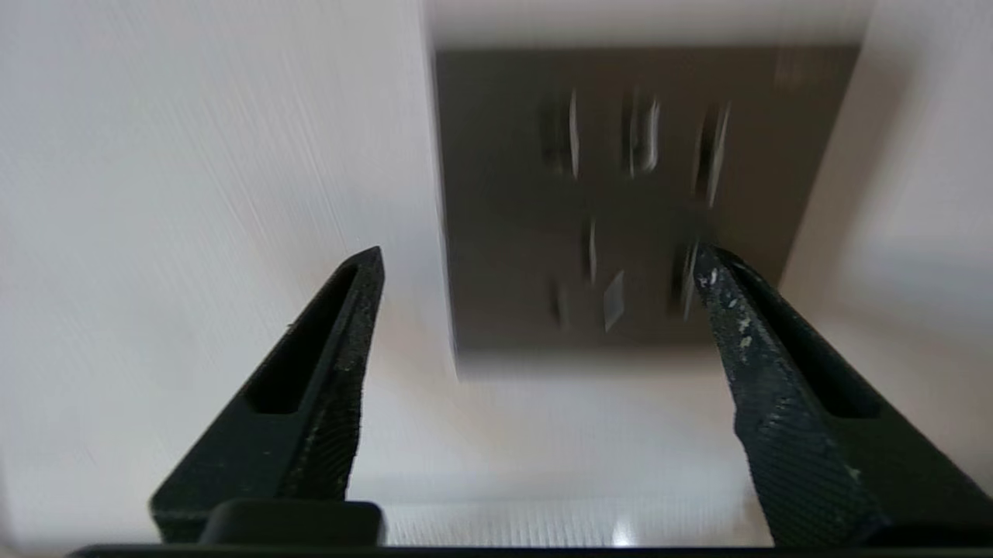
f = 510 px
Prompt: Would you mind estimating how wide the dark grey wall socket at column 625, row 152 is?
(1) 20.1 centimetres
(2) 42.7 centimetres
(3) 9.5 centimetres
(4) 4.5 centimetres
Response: 3

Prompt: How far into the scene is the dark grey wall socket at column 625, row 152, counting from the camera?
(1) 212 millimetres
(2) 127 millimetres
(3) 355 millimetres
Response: 2

